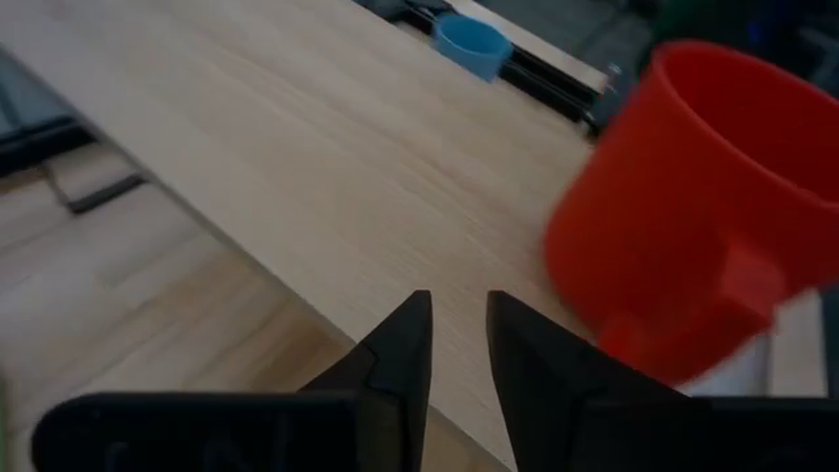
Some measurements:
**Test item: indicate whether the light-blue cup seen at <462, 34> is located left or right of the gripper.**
right

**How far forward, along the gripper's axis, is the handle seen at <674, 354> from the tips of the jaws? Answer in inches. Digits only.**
0.6

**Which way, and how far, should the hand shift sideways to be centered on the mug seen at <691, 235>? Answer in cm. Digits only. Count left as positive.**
-7.0

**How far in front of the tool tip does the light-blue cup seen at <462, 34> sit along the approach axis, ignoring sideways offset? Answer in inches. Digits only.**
15.5

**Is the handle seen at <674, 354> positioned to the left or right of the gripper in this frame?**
right

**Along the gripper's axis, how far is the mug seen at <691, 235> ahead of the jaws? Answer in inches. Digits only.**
0.9

